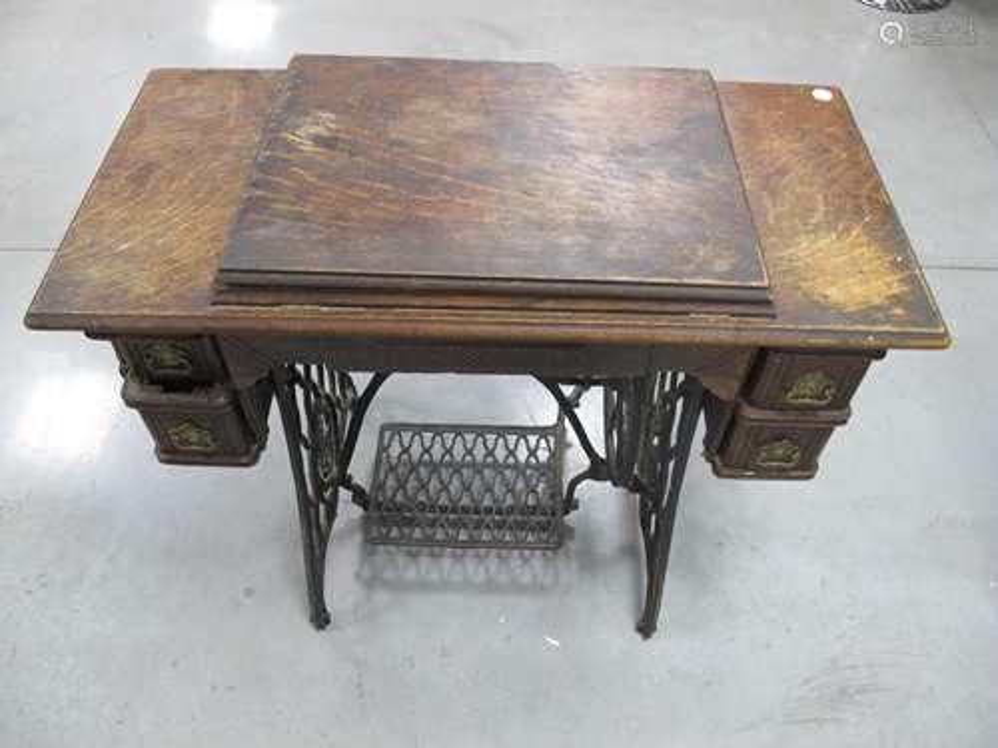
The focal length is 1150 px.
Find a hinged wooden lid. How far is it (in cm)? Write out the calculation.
Location: (496, 188)
Edges: (248, 184), (743, 196)
Size in the image = sqrt((743 - 248)^2 + (196 - 184)^2) = 495 px
True size: about 52.0 cm
Depth = focal length * true size / size in the image = 1150 * 52.0 / 495 = 120.8 cm
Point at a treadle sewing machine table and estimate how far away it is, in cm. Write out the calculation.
Location: (490, 280)
Edges: (50, 272), (929, 296)
Size in the image = sqrt((929 - 50)^2 + (296 - 272)^2) = 879 px
True size: about 93.7 cm
Depth = focal length * true size / size in the image = 1150 * 93.7 / 879 = 122.6 cm
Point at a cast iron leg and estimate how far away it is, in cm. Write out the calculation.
Location: (663, 483)
Edges: (645, 637), (677, 377)
Size in the image = sqrt((677 - 645)^2 + (637 - 377)^2) = 262 px
True size: about 35.9 cm
Depth = focal length * true size / size in the image = 1150 * 35.9 / 262 = 157.6 cm
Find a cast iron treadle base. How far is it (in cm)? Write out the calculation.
Location: (468, 487)
Edges: (372, 489), (559, 485)
Size in the image = sqrt((559 - 372)^2 + (489 - 485)^2) = 187 px
True size: about 29.0 cm
Depth = focal length * true size / size in the image = 1150 * 29.0 / 187 = 178.3 cm
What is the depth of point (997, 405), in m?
1.971
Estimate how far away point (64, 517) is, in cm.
177.6
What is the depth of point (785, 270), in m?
1.188
